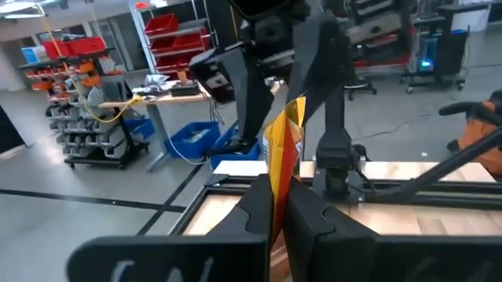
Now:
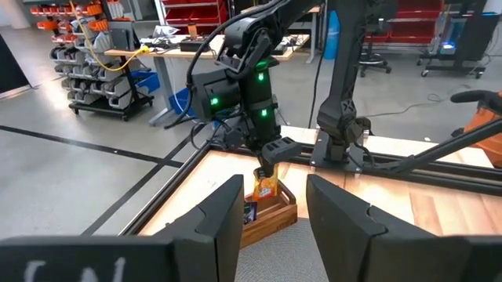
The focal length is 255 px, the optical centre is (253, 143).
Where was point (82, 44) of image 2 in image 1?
[76, 100]
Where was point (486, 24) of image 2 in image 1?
[457, 41]
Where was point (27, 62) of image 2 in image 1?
[22, 122]
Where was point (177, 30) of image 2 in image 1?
[167, 77]
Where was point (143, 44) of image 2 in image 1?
[135, 93]
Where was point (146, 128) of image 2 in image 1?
[143, 174]
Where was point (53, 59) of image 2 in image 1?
[48, 117]
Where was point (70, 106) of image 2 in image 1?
[65, 160]
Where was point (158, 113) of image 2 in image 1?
[154, 159]
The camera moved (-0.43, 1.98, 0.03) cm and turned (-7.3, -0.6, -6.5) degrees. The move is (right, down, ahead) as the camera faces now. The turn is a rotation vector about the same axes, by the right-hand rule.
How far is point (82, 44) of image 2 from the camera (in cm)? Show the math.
In image 1: (76, 100)
Lens distortion: small
Without the rotation = (76, 100) rotated by (7.3, 0.6, 6.5) degrees = (82, 46)
Parallax in y = 46 - 44 = 2 px, too small to triangulate
Depth ≈ 250.0 cm
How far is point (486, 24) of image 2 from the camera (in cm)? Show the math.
In image 1: (457, 41)
Lens distortion: small
Without the rotation = (457, 41) rotated by (7.3, 0.6, 6.5) degrees = (486, 26)
Parallax in y = 26 - 24 = 2 px, too small to triangulate
Depth ≈ 299.8 cm
